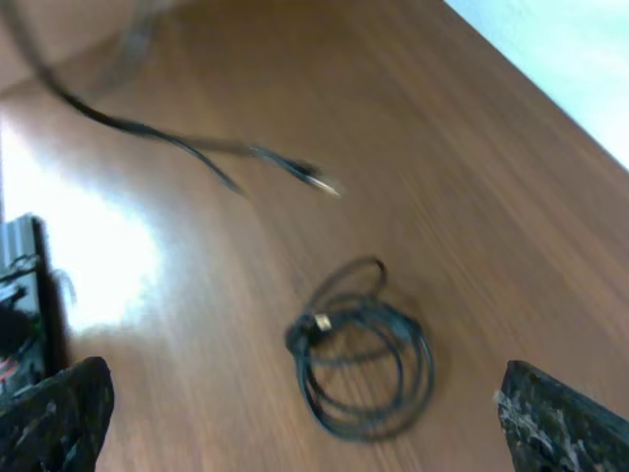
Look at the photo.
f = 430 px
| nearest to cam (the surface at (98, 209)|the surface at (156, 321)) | The surface at (156, 321) |
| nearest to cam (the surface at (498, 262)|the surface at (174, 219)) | The surface at (498, 262) |
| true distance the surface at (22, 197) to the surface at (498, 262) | 29 inches |
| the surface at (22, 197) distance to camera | 27 inches |
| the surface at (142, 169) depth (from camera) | 26 inches |
